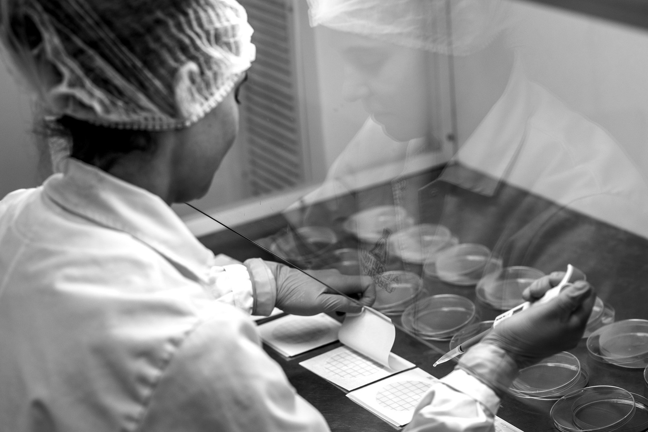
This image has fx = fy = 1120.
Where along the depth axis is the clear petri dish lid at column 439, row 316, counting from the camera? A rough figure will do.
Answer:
1.3 meters
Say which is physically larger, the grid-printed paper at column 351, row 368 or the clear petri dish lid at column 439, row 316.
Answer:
the grid-printed paper
